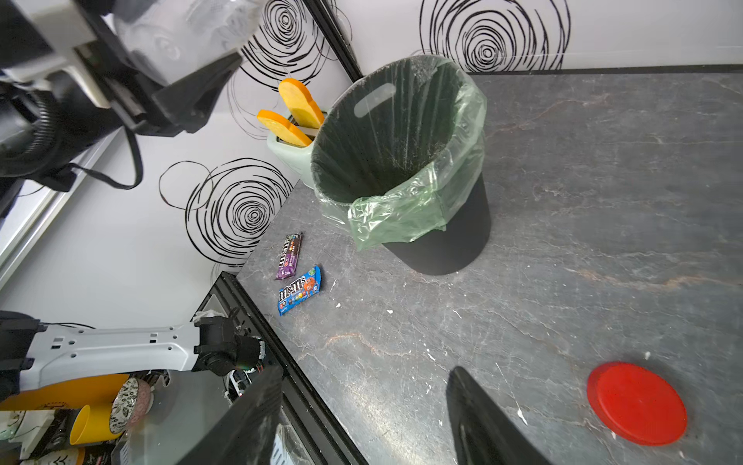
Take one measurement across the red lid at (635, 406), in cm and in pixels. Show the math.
Real size ≈ 6.8 cm
Endpoints: (620, 435), (653, 372)
Apparent size = √((653 - 620)² + (435 - 372)²) = 71 px
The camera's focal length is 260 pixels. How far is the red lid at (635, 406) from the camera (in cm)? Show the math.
Distance from the camera = focal length × real size / apparent size = 260 × 6.8 / 71 = 24.9 cm
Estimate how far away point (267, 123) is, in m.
0.523
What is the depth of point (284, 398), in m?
0.505
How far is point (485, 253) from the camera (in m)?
0.420
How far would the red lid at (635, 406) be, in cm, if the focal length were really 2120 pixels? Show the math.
Distance from the camera = focal length × real size / apparent size = 2120 × 6.8 / 71 = 203.0 cm
